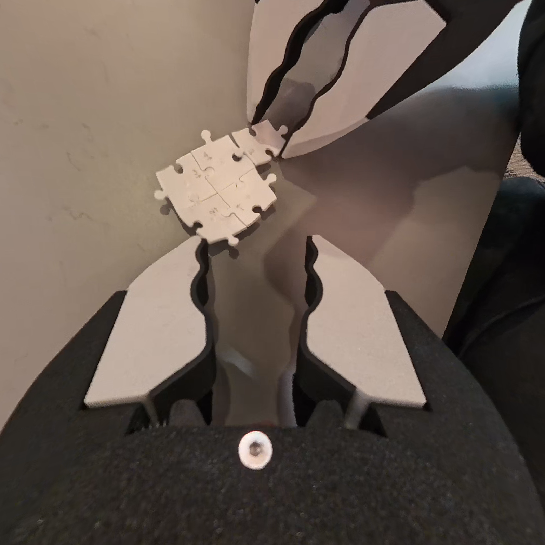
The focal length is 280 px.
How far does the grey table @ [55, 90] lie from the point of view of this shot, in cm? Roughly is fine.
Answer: Roughly 15 centimeters
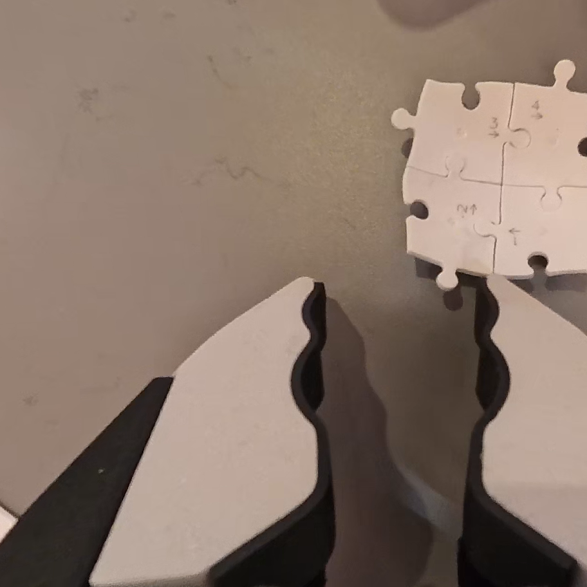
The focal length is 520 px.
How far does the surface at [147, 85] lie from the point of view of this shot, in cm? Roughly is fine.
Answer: Roughly 18 centimeters
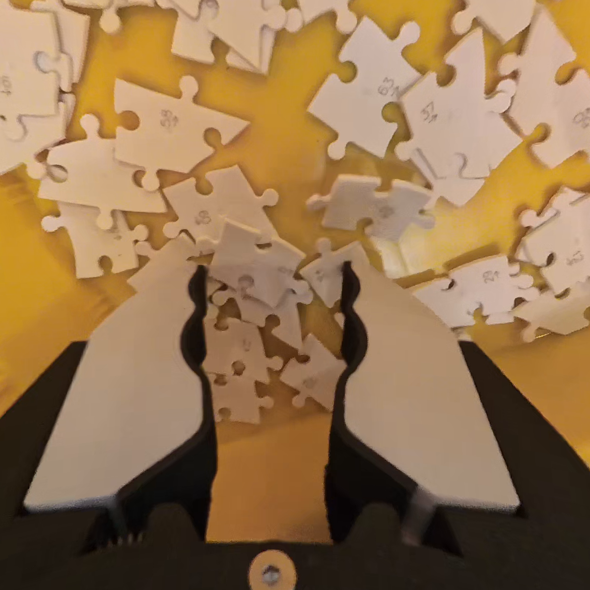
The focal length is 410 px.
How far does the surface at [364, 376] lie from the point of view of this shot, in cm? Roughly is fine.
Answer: Roughly 8 centimeters
